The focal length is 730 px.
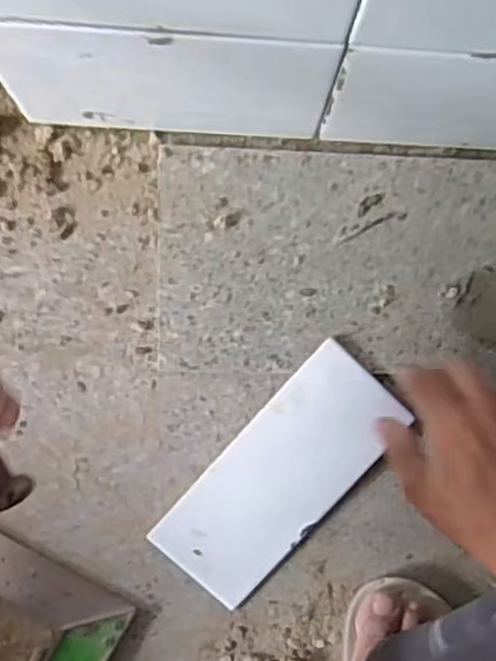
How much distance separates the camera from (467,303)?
531 millimetres

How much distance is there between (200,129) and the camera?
1.785 ft

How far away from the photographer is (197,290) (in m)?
0.54

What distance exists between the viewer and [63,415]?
1.756 ft

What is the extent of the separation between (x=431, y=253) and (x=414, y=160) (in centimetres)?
6.4

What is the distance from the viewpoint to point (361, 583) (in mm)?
529

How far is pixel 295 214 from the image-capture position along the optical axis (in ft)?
1.77

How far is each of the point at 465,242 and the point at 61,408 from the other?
0.31 m

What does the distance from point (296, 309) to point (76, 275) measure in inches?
6.19

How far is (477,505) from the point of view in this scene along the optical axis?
1.388 feet

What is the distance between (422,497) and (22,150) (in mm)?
358

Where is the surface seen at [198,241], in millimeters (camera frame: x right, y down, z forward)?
(-34, -58, 536)

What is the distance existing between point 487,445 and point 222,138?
281 mm

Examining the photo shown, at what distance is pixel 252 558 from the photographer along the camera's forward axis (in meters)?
0.52

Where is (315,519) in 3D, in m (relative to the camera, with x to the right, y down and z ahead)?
(0.050, 0.140, 0.525)

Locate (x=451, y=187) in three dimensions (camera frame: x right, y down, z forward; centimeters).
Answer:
(14.4, -9.7, 53.8)

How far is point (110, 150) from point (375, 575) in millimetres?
359

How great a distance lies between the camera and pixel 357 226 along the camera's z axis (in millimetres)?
535
